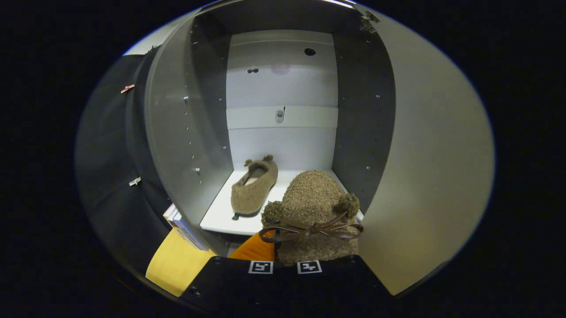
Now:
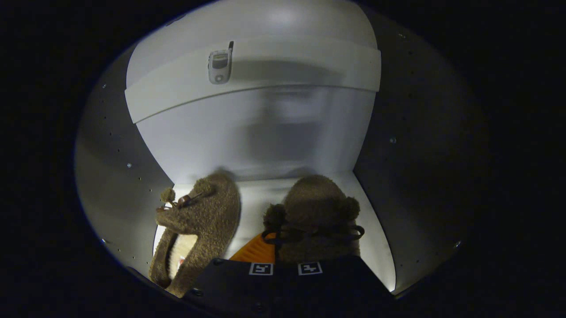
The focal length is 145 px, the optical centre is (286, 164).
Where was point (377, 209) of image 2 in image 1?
[341, 176]
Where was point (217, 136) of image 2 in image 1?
[275, 142]
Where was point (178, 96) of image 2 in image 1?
[263, 122]
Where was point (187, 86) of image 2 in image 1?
[269, 120]
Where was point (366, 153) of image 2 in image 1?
[335, 154]
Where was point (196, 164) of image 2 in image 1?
[257, 154]
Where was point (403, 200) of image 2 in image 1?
[346, 164]
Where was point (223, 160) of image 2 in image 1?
[273, 154]
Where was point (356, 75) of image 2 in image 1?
[327, 122]
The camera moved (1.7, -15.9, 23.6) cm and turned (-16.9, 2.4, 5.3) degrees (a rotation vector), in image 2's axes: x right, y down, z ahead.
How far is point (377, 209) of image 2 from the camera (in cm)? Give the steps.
Same point in image 1: (341, 176)
Lens distortion: too large to triangulate
Depth ≈ 15.4 cm
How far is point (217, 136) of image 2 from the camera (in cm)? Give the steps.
Same point in image 1: (275, 142)
Lens distortion: too large to triangulate
Depth ≈ 15.6 cm
